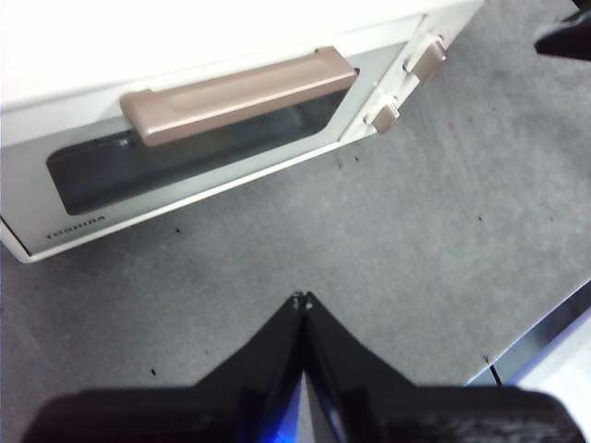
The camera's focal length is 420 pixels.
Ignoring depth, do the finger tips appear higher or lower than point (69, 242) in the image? lower
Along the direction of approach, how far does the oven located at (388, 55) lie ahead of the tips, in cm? roughly 24.1 cm
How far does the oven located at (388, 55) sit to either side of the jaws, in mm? right 65 mm
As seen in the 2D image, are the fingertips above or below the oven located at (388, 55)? below
